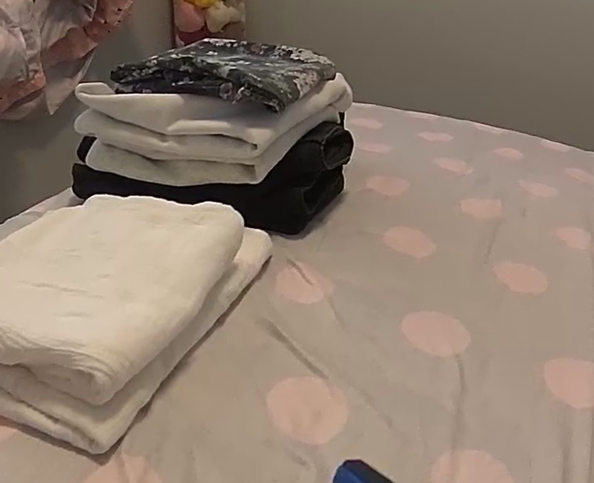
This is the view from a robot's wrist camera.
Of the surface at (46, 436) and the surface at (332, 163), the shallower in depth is the surface at (46, 436).
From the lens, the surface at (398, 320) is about 61.5 centimetres away.
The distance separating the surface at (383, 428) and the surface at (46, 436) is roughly 27.1 centimetres.
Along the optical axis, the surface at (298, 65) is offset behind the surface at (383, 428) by 31.4 centimetres.
